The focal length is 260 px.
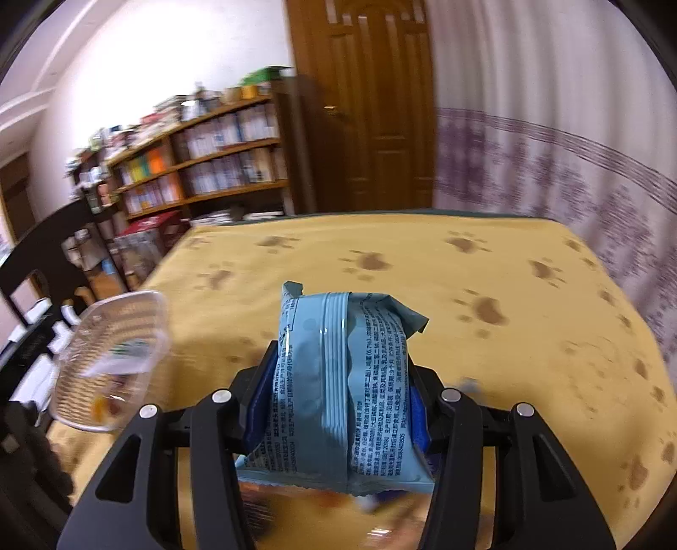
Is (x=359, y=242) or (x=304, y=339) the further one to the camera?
(x=359, y=242)

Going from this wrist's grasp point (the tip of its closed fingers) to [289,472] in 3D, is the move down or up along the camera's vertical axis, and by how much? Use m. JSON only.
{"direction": "down", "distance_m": 0.030}

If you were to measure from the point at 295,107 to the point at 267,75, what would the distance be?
297mm

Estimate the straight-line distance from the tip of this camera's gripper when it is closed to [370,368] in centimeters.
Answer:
4.3

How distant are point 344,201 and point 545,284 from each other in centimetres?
148.7

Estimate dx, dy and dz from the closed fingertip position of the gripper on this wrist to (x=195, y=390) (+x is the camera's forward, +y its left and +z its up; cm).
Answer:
(9.0, 14.6, -7.8)

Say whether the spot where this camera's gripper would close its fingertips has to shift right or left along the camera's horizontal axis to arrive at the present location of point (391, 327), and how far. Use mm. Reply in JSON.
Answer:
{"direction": "right", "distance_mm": 20}

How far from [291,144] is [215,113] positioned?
0.510 m

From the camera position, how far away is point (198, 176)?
1.487 m

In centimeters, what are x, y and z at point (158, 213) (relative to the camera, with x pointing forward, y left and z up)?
(167.7, 141.9, 52.2)

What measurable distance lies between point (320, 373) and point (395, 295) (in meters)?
0.229

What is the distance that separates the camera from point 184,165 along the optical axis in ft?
4.568

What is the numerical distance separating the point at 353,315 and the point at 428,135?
1.585 meters

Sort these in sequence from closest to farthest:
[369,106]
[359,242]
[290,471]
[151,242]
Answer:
[290,471]
[359,242]
[369,106]
[151,242]

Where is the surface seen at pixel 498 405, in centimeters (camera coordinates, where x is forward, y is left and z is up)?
(17.5, -14.0, -11.1)

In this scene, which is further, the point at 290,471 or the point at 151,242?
the point at 151,242

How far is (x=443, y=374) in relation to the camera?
0.213 m

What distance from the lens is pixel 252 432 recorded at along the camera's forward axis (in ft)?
0.211

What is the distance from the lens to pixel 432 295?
29.6 cm

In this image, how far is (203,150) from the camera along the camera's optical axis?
1368 mm

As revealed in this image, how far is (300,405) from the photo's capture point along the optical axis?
3.22 inches

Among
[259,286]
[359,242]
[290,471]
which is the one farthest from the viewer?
[359,242]

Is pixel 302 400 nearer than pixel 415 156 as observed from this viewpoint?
Yes

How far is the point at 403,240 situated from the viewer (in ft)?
1.285

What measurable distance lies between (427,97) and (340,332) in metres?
1.604

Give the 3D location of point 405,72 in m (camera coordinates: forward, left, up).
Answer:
(1.103, -0.393, 1.175)

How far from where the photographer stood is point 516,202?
76.7 cm
